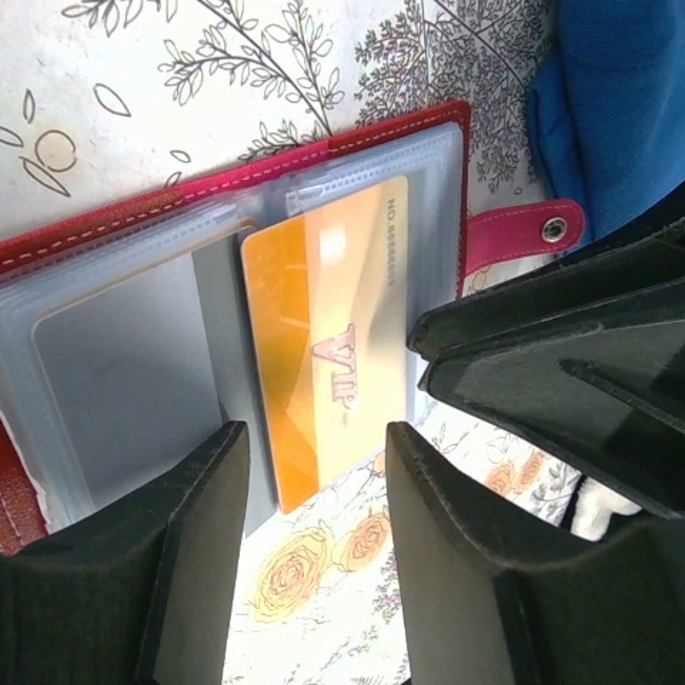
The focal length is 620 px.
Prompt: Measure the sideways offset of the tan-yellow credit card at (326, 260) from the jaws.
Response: 0.002 metres right

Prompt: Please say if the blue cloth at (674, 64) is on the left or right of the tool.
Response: Right

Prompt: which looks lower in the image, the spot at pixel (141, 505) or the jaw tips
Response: The spot at pixel (141, 505)

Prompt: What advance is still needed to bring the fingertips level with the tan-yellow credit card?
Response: About 0.031 metres

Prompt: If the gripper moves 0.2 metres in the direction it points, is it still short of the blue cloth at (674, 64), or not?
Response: No

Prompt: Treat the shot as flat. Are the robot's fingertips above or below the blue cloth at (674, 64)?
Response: Below

